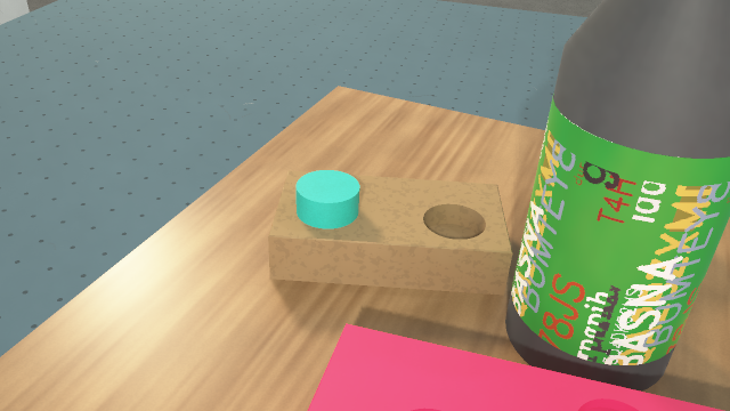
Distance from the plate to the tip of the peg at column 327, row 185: 12mm
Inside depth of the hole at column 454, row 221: 10mm
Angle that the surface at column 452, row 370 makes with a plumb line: 90 degrees
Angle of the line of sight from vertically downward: 57 degrees
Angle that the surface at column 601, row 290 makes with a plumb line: 0 degrees
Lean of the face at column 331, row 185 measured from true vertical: 90 degrees
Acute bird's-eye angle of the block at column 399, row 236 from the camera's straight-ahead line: 89 degrees
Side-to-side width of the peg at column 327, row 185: 26mm
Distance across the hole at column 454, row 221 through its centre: 26mm
